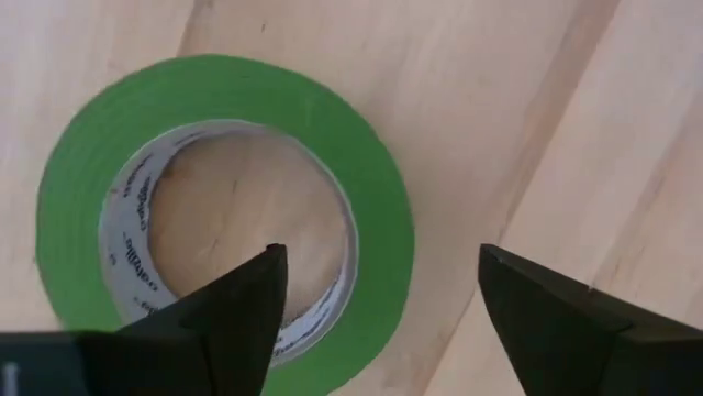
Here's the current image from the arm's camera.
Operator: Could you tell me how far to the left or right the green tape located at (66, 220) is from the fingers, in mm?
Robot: 99 mm left
